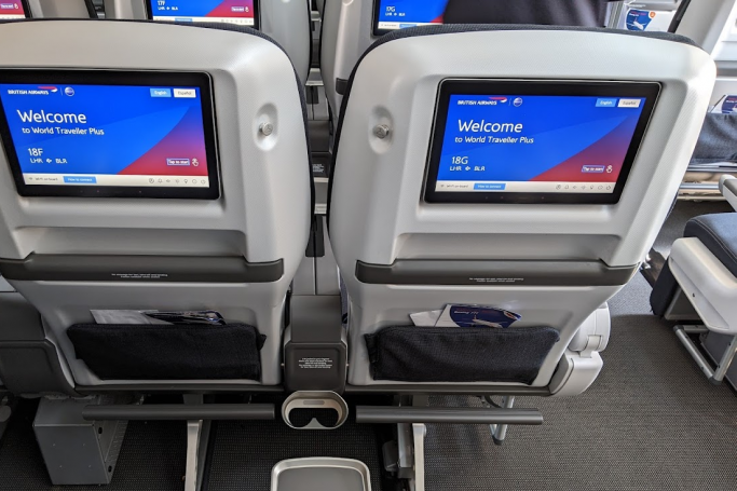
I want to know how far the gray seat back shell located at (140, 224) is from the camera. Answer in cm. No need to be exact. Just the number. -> 111
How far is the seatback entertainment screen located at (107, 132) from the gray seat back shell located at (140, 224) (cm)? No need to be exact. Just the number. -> 14
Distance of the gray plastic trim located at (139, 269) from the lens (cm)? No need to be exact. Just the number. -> 117
